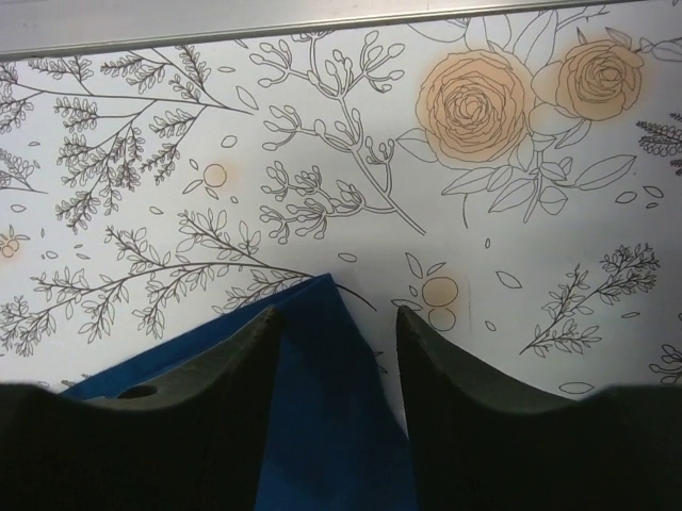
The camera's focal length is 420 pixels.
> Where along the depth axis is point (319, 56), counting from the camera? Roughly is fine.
About 149 millimeters
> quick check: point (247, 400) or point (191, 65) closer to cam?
Point (247, 400)
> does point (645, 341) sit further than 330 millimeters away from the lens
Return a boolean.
False
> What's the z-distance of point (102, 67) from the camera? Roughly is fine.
About 160 millimeters
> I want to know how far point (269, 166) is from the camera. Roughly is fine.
About 155 millimeters
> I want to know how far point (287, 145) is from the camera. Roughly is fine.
About 153 millimeters
